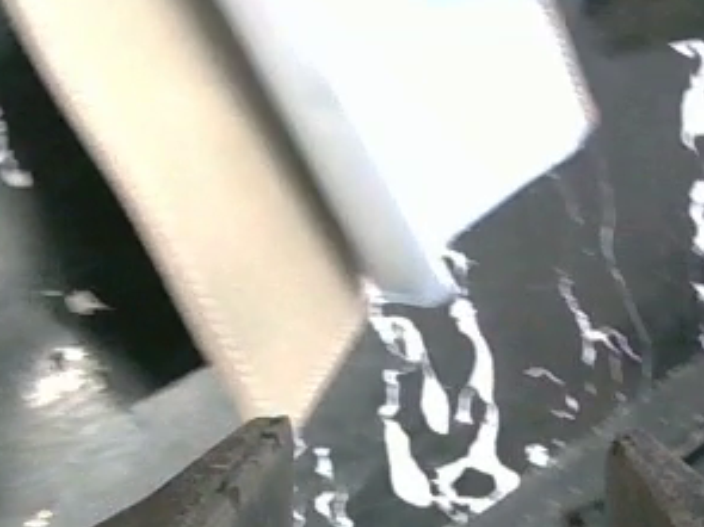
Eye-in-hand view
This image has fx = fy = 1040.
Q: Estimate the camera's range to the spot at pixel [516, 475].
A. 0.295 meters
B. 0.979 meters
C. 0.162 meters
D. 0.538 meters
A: A
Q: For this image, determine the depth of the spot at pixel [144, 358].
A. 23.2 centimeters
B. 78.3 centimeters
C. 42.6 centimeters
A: A
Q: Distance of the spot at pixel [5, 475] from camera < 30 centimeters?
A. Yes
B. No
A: A
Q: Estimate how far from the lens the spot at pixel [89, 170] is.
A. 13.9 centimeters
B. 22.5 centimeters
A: B
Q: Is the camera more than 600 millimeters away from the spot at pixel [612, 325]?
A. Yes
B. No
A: B
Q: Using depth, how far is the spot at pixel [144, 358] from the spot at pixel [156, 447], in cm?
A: 2.0 centimeters.
